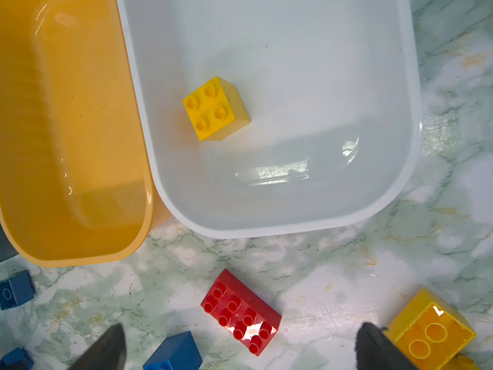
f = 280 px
<question>Gust hitting the orange-yellow container at (34, 3) on its centre-facing side: would it move right or left in the photo?
a: right
b: left</question>
<answer>b</answer>
<question>As a diptych made by cutting this image in two, which panel omits the part of the orange-yellow container at (34, 3), left or right?
a: left
b: right</question>
<answer>b</answer>
